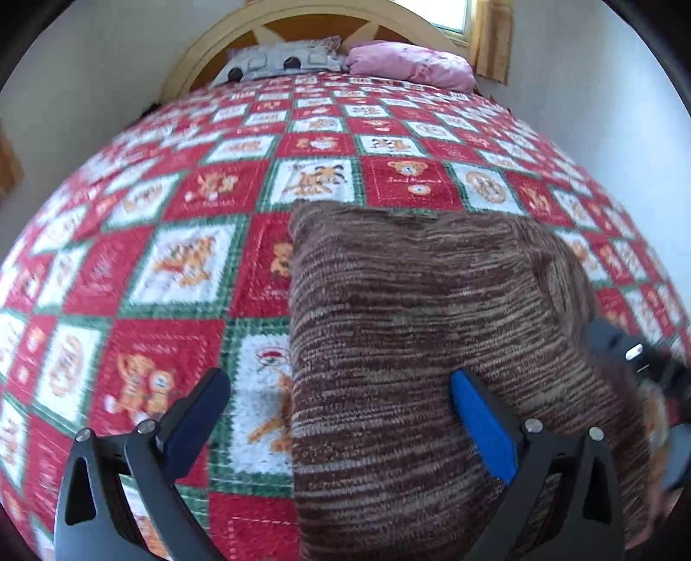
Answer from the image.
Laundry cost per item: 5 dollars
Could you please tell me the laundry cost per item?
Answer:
5 dollars
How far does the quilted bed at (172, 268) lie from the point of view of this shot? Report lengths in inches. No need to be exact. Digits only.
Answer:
6
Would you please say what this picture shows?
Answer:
It shows gripper fingers at a brown striped knit item in front of a bed with a patterned cover.
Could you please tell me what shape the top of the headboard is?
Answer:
The top of the headboard is a curved arch.
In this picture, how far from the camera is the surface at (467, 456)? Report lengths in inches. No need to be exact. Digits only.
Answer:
3
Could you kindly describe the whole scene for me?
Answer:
This is a bedroom with pale walls and a bed covered in a red, white and green checked bedspread with teddy bear pictures. Pillows lie by the headboard near a window with a curtain. In the foreground, dark gripper fingers with blue pads are at a brown striped knit fabric item.
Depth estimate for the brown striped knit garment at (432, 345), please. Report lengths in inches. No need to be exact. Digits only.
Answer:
4
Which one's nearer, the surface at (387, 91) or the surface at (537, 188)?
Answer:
surface at (537, 188)
